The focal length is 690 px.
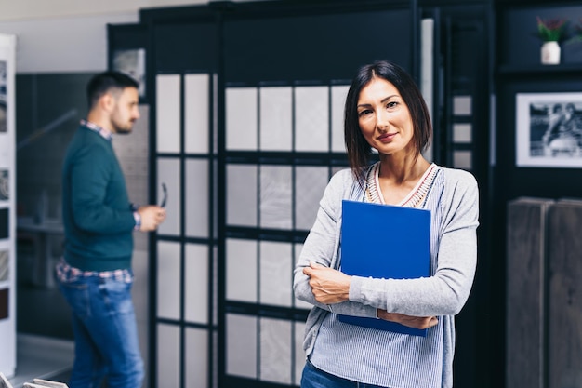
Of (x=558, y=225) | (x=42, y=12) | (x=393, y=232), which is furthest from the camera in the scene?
(x=42, y=12)

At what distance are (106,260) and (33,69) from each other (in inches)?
70.8

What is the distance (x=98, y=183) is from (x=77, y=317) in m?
0.63

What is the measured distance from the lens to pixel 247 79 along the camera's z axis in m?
3.16

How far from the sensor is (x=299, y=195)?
10.1 ft

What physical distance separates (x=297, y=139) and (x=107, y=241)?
37.2 inches

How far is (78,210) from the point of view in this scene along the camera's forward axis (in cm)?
293

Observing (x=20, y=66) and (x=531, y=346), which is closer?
(x=531, y=346)

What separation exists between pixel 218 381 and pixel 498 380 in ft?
4.42

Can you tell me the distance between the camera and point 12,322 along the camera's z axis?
13.1 ft

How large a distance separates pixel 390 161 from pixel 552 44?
1839 millimetres

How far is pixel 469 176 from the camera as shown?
150cm

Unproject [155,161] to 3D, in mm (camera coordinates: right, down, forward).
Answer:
(-687, -165, 3498)

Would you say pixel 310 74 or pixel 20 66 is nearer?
pixel 310 74

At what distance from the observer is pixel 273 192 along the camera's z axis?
315cm

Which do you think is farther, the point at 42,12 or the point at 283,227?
the point at 42,12

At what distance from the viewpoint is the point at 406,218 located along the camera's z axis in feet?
4.73

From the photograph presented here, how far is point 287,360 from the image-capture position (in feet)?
10.4

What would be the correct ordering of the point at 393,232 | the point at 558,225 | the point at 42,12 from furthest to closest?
the point at 42,12, the point at 558,225, the point at 393,232

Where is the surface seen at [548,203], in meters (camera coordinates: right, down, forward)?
(1.11, 0.04, 2.96)

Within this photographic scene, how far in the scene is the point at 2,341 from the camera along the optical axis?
3943mm

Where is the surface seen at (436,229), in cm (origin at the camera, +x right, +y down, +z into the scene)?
(31, 8, 148)

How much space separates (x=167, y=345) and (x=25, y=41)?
207 cm
